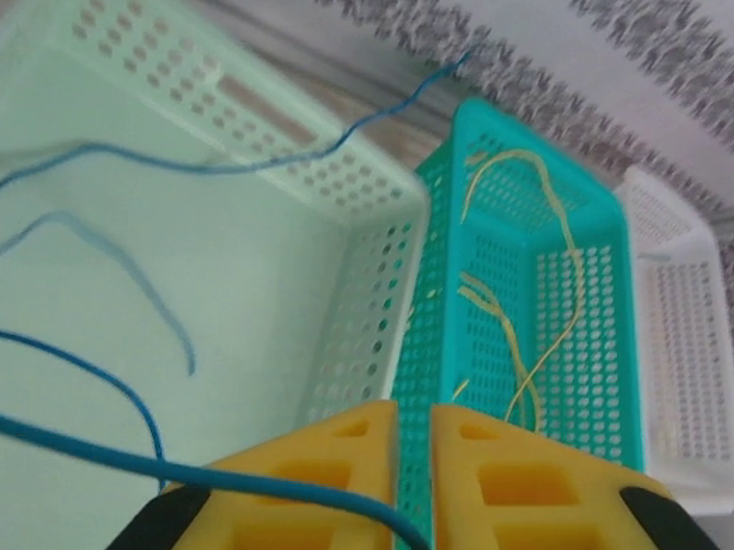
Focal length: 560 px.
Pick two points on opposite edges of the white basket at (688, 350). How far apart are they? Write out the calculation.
True size ≈ 35.6 cm
Edge pixels: (665, 185), (700, 514)
Size in the image = √((700 − 665)² + (514 − 185)²) = 331 px
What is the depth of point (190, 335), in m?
0.336
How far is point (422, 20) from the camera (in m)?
0.447
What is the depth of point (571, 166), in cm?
50.6
